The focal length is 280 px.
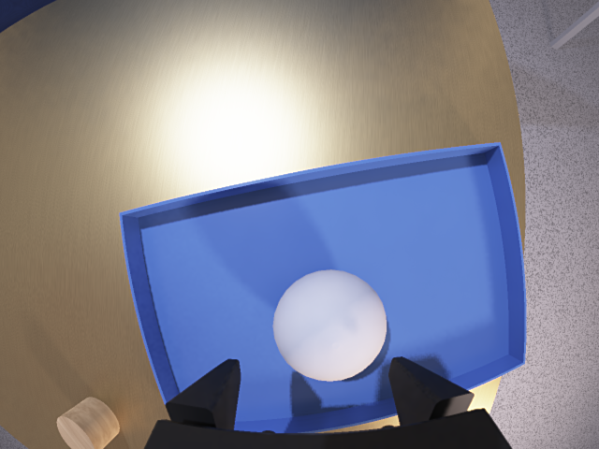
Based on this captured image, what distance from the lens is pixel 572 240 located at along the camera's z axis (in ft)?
3.497

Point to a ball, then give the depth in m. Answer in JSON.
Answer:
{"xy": [329, 325], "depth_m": 0.129}

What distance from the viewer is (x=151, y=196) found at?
20.4 centimetres

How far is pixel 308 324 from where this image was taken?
13.2 centimetres

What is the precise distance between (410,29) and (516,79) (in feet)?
5.136

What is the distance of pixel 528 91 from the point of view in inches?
43.82

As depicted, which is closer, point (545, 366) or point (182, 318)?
point (182, 318)

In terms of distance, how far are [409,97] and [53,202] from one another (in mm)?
341

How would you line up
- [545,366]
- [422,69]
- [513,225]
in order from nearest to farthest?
[513,225]
[422,69]
[545,366]

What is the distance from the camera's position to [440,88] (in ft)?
0.667

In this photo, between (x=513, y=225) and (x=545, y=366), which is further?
(x=545, y=366)

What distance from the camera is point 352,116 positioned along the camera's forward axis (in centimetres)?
20.3

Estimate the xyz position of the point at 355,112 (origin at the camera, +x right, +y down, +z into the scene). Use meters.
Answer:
(0.043, -0.085, 0.204)

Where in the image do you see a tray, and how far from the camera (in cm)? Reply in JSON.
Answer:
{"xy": [352, 223], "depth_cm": 19.6}

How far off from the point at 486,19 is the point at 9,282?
2.026ft

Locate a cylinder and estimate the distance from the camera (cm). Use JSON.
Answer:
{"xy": [88, 425], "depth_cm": 15.9}

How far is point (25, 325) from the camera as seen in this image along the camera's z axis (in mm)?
202

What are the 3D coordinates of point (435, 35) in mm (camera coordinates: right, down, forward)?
(129, -179, 206)

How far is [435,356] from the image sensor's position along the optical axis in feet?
0.622

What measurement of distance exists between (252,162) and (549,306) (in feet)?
5.495
